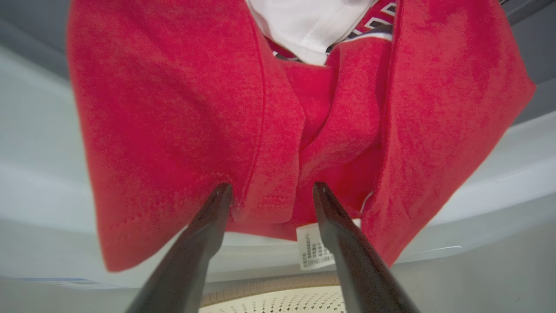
From the lens, the spot at pixel (301, 288) is about 20cm away.
The spot at pixel (328, 284) appears at a camera distance of 20cm.
Looking at the spot at pixel (289, 296) and the spot at pixel (469, 255), the camera sits closer to the spot at pixel (289, 296).
Looking through the camera, the spot at pixel (493, 277) is about 33cm away.
The camera is separated from the spot at pixel (312, 299) by 21cm.
